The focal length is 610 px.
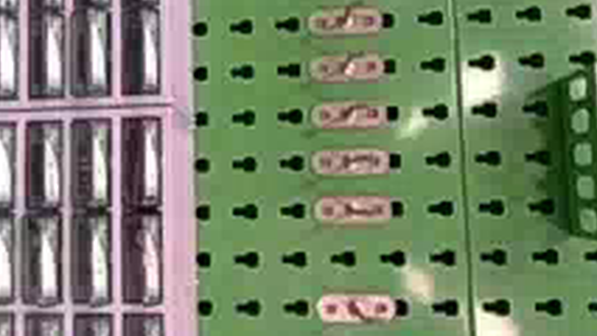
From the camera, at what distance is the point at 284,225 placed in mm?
642

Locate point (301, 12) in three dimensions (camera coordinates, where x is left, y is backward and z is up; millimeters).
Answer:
(-1, -653, 168)

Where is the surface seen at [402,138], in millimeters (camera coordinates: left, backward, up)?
(-104, -651, 31)

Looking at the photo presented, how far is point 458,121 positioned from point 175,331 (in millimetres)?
358

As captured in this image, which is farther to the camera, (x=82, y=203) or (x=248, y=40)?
(x=248, y=40)

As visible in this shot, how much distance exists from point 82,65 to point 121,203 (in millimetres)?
122

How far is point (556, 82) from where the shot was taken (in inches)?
25.67

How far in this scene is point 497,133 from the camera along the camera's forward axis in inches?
25.80

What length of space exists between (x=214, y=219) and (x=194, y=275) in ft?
0.202

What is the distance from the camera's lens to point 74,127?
1.587 feet

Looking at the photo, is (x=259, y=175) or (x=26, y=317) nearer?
(x=26, y=317)

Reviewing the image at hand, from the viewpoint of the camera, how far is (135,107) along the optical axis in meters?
0.488

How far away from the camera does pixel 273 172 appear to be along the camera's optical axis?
644mm

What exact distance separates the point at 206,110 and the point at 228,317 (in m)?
0.219

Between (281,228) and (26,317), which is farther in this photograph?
(281,228)

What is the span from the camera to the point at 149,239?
480 millimetres

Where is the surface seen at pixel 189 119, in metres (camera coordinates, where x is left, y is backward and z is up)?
(0.114, -0.615, 0.051)

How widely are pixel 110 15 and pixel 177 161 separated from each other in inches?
5.65

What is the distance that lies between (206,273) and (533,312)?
0.328 m

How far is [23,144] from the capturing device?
1.579 ft

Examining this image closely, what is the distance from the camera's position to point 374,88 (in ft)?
2.139
